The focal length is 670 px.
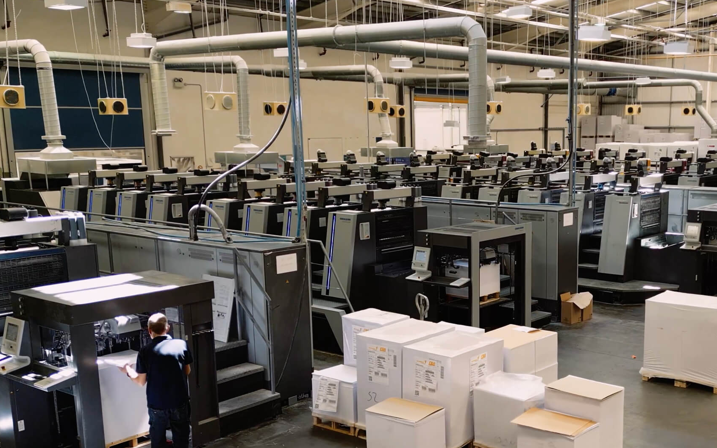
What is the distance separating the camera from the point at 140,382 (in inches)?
160

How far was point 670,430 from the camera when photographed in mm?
4923

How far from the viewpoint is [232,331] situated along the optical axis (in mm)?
5634

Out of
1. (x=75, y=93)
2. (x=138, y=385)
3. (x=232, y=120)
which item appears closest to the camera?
(x=138, y=385)

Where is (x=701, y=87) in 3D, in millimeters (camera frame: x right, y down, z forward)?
(12505, -4974, 24800)

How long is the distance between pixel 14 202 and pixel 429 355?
7.68 meters

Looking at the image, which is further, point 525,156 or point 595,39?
point 525,156

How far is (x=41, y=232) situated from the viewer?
5.39 metres

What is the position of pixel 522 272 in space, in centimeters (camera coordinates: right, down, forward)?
(168, 50, 694)

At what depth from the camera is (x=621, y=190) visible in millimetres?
9807

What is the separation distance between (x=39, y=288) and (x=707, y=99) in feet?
98.0

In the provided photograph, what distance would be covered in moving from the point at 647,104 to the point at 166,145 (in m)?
22.7

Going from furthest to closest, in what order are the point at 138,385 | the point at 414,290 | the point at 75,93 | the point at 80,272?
the point at 75,93 > the point at 414,290 > the point at 80,272 > the point at 138,385

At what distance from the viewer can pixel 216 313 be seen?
561 cm

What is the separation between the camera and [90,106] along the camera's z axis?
16.0 meters

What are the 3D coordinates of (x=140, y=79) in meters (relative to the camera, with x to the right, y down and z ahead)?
(-5.56, -3.68, 17.04)

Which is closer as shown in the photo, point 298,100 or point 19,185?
point 298,100

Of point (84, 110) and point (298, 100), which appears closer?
point (298, 100)

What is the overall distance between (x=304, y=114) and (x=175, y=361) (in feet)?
54.9

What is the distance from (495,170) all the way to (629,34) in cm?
1885

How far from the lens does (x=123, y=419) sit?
14.7ft

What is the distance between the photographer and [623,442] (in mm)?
4680

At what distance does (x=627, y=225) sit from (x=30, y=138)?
1271 cm
